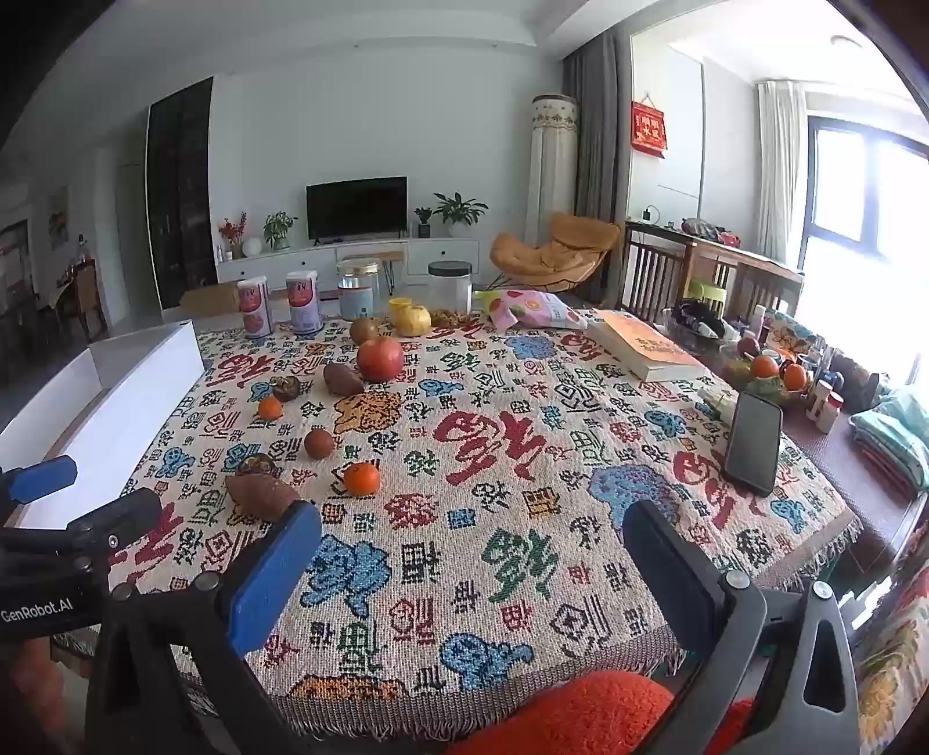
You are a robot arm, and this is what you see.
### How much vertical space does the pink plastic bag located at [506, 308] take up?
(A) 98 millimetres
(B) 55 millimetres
(B)

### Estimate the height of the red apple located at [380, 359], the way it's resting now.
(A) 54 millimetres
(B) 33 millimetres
(A)

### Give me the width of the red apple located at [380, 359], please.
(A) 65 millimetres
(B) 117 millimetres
(A)

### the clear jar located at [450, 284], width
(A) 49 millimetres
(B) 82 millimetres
(B)

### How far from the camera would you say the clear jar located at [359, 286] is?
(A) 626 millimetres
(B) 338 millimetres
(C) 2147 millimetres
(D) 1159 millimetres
(A)

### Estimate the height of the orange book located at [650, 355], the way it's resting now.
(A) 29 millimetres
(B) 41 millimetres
(B)

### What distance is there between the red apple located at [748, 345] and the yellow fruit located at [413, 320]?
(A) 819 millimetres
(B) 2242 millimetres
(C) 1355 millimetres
(A)

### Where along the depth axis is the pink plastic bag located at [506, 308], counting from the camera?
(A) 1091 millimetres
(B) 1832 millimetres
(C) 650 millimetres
(C)

